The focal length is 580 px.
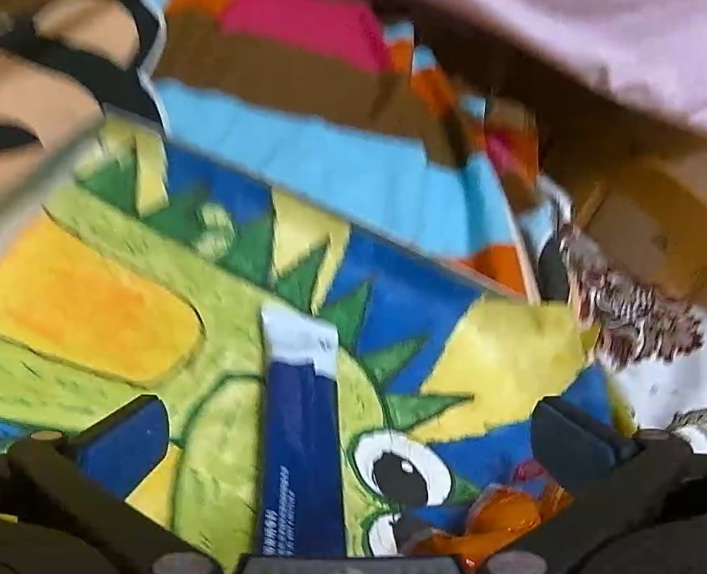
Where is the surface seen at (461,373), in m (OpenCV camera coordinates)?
(0.067, 0.054, 0.348)

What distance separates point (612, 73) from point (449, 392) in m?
0.396

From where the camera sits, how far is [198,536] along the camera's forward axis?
0.208m

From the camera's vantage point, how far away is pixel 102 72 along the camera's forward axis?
13.08 inches

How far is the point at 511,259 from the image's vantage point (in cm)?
41.9

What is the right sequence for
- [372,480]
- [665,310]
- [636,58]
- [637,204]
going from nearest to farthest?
[372,480], [665,310], [636,58], [637,204]

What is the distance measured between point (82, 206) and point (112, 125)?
60 mm

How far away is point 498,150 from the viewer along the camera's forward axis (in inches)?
21.71

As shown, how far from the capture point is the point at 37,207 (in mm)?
277

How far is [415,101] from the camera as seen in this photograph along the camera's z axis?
0.447 metres

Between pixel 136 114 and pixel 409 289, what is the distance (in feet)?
0.691

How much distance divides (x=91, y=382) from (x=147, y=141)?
0.164m

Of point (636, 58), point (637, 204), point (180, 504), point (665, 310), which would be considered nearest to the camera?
point (180, 504)

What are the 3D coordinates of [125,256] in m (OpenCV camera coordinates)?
(-0.124, -0.016, 0.294)

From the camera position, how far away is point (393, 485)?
0.879 ft

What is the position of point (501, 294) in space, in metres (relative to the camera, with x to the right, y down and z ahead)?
(0.100, 0.006, 0.379)

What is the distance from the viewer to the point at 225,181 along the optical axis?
34.1 cm

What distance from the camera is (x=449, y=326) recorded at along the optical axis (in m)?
0.367

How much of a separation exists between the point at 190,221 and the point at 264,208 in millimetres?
47

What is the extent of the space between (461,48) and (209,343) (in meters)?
0.453

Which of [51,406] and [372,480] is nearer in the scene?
[51,406]

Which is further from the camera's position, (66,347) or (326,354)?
(326,354)
